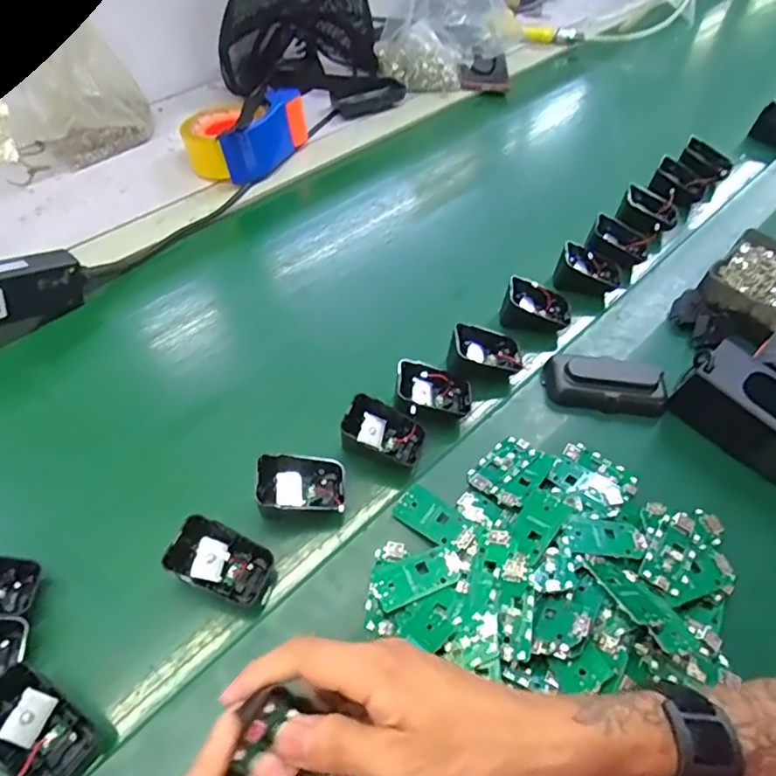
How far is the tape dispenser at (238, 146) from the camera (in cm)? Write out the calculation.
Opposite edges: (188, 157), (305, 121)
Physical size ~ 15.5 cm
Size in pixels = sqrt((305 - 188)**2 + (157 - 121)**2) = 122 px
Focal length ~ 570 px
Distance = focal length * physical size / size in pixels = 570 * 15.5 / 122 = 72.4 cm
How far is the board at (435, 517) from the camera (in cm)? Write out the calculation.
Opposite edges: (401, 497), (458, 536)
Physical size ~ 5.3 cm
Size in pixels = sqrt((458 - 401)**2 + (536 - 497)**2) = 69 px
Distance = focal length * physical size / size in pixels = 570 * 5.3 / 69 = 43.8 cm
